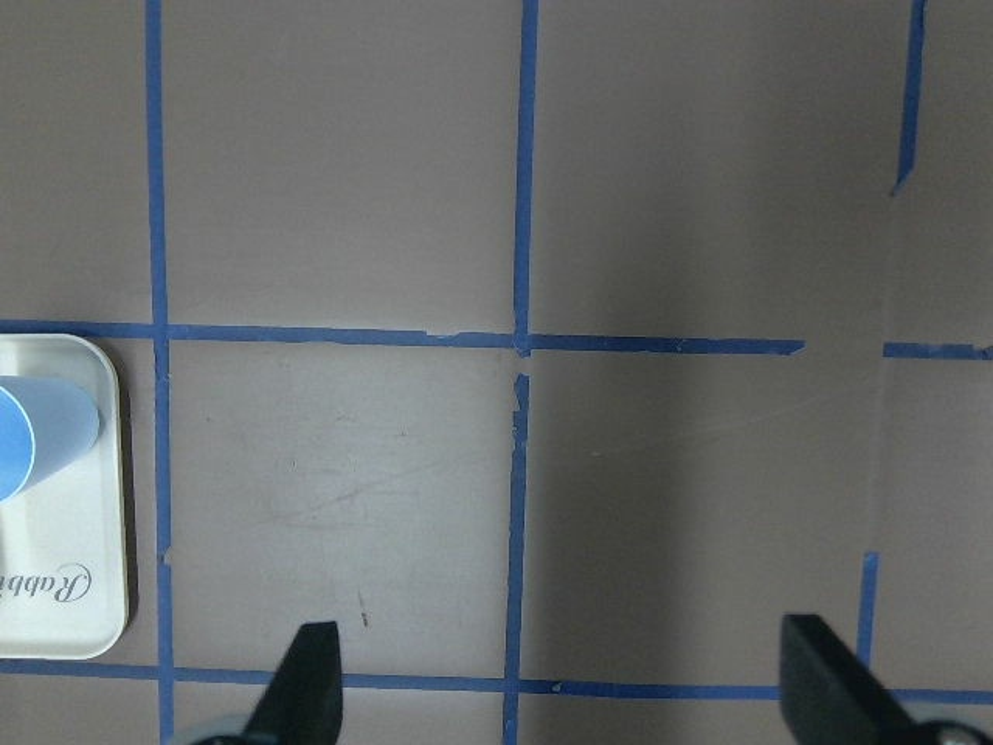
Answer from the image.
<question>Determine the lateral and vertical displacement of the end effector required to align it with the IKEA cup in the gripper frame. Use m.</question>
<answer>0.278 left; 0.002 up</answer>
<question>Range to the IKEA cup? Use m. Just the number.</question>
<answer>0.420</answer>
